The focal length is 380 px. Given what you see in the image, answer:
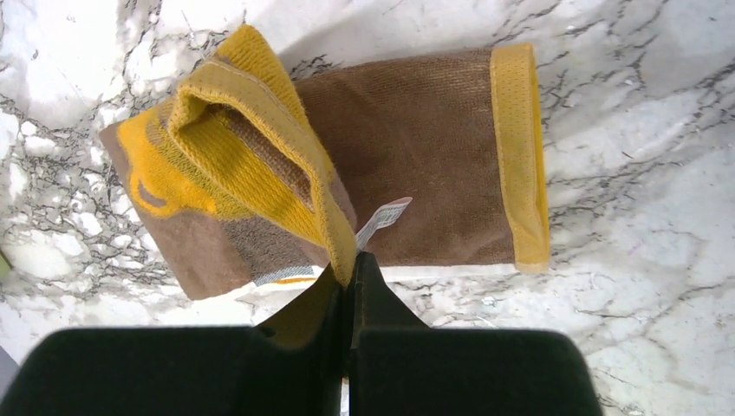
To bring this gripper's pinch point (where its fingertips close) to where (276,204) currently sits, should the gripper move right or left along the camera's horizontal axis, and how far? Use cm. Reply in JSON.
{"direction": "left", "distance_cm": 2.7}

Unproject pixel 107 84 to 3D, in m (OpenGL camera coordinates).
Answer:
(-0.172, 0.084, -0.243)

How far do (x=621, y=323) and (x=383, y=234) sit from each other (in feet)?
0.476

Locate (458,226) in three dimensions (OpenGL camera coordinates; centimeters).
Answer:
(4.8, -0.8, -20.4)

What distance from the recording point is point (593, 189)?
18.6 centimetres

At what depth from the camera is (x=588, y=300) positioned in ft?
0.696

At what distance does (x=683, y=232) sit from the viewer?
0.183 metres

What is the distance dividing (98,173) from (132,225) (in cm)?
4.5

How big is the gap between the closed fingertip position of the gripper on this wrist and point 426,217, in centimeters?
7.2

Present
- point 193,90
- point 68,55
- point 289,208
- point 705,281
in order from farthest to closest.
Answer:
1. point 68,55
2. point 705,281
3. point 289,208
4. point 193,90

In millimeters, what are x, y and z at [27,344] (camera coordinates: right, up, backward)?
(-398, -153, -432)

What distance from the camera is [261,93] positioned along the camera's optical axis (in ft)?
0.356

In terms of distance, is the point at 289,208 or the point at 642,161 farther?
the point at 642,161

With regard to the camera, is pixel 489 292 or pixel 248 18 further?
pixel 489 292

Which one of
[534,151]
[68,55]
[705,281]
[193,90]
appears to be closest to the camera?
[193,90]

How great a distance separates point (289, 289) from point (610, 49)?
0.237 m

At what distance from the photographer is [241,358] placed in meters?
0.032

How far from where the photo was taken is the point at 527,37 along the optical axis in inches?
6.57

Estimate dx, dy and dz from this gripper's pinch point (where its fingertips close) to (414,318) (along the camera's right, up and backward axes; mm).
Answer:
(17, -5, 65)

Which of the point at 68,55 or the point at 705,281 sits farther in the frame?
the point at 68,55

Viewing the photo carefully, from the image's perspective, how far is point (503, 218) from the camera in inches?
7.57

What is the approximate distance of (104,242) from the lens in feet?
1.025

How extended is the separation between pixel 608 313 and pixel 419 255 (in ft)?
0.369

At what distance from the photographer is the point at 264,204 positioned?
5.39 inches

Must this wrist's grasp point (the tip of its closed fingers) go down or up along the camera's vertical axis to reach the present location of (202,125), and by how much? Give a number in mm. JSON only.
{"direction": "up", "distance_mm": 48}

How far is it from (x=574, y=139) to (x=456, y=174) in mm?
58

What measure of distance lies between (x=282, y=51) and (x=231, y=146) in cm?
9.5
